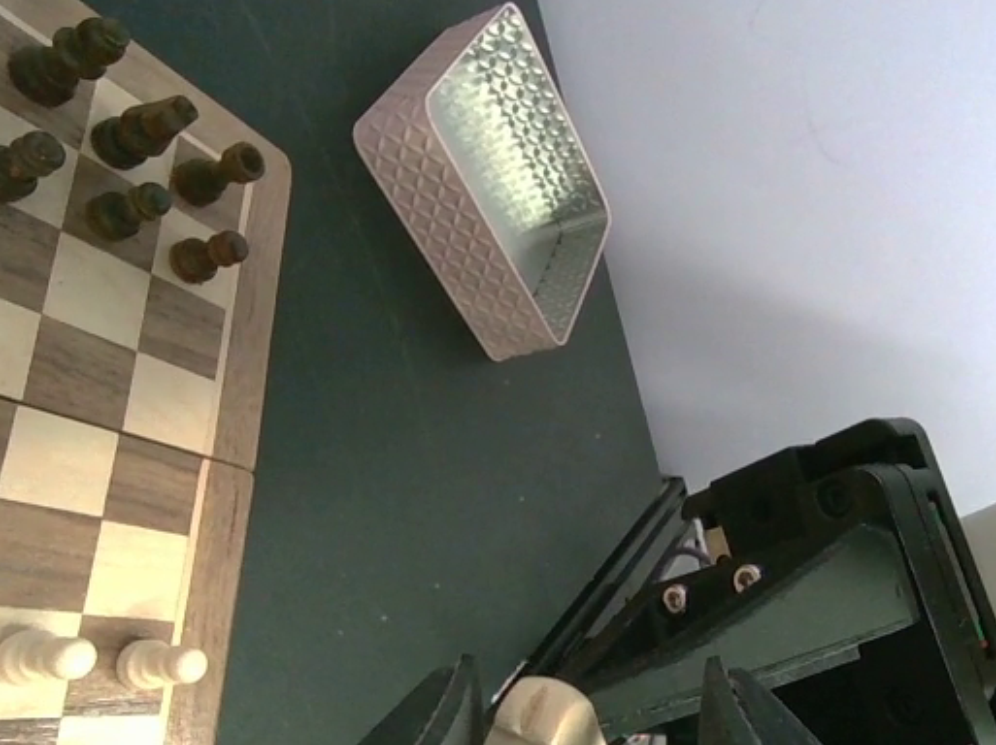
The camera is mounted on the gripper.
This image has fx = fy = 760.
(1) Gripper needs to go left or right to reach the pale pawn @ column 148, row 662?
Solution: Pretty sure it's left.
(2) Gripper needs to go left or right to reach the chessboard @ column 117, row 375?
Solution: Pretty sure it's left.
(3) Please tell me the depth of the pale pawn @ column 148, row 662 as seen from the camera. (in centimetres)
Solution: Approximately 23.3 centimeters.
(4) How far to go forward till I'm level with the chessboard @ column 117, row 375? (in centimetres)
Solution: The chessboard @ column 117, row 375 is 16.0 centimeters ahead.
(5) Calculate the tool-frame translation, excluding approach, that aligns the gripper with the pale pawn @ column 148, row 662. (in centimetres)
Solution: Shift 13.9 centimeters to the left and 9.1 centimeters down.
